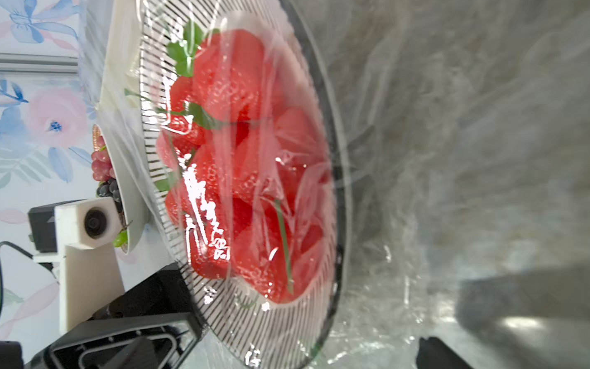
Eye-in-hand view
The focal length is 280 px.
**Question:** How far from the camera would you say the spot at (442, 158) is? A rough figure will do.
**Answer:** approx. 10cm

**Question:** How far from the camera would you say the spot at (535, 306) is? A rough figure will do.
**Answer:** approx. 8cm

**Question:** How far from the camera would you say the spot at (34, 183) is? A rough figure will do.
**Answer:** approx. 61cm

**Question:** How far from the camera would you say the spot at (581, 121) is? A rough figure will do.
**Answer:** approx. 7cm

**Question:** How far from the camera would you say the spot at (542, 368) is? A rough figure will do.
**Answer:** approx. 8cm

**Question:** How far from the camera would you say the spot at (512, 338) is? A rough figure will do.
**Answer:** approx. 9cm

